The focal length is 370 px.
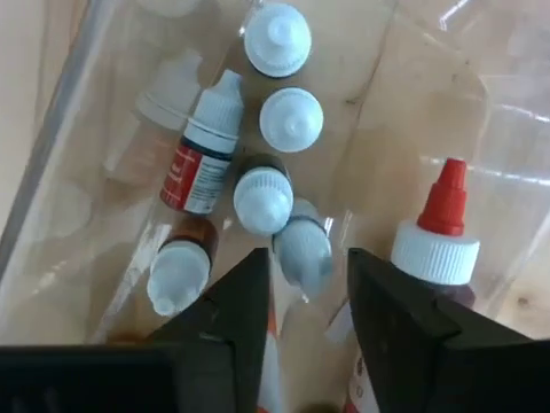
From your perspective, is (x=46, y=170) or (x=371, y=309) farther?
(x=46, y=170)

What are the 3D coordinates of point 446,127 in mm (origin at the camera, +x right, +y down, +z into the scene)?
(65, -30, 140)

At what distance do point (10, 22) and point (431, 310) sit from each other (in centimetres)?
15.3

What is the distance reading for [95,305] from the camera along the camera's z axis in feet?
0.512

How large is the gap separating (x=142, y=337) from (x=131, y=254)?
39mm

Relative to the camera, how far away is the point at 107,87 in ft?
0.431

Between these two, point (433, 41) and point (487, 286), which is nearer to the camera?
point (433, 41)

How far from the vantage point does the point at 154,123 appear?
0.445 feet

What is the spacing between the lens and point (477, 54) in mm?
133

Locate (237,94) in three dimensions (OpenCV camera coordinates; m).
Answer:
(-0.011, -0.034, 0.114)

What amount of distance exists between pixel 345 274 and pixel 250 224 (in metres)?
0.066

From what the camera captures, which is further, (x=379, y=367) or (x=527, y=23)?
(x=527, y=23)

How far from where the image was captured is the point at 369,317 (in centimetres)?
9.1

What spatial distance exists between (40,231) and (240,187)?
0.090 metres

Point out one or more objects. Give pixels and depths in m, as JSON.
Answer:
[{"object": "white-capped bottle", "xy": [304, 246], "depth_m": 0.109}]

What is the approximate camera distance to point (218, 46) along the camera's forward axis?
12.9cm

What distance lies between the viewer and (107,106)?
0.133m

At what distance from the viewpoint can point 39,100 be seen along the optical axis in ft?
0.433
